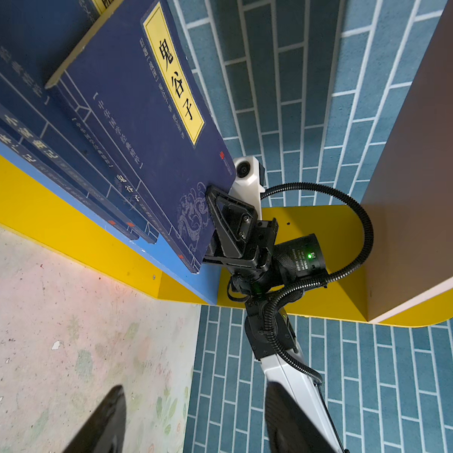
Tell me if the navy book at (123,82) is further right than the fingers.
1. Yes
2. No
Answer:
2
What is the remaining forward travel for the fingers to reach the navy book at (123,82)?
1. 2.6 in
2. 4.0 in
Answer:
2
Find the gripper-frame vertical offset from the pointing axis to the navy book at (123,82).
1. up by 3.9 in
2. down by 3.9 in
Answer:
1
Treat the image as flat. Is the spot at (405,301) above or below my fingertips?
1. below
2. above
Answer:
2
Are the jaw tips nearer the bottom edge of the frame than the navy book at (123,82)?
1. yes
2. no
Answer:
1
